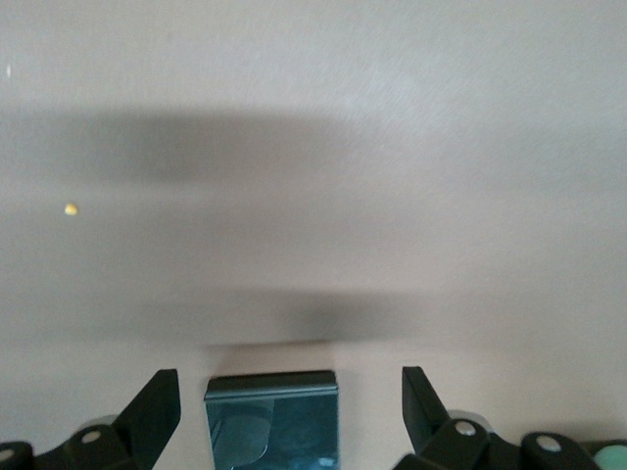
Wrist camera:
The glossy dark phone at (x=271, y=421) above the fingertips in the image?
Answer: No
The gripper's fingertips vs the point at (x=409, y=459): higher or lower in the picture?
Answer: Higher
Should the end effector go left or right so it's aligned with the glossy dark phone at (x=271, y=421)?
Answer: Left
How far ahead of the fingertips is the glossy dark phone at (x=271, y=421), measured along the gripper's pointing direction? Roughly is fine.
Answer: About 4cm
